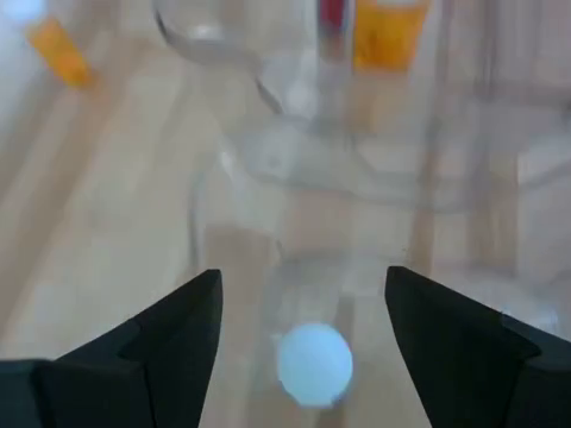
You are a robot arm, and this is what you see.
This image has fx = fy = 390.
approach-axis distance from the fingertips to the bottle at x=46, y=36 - 174 millimeters.
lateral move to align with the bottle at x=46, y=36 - 152 millimeters to the left.
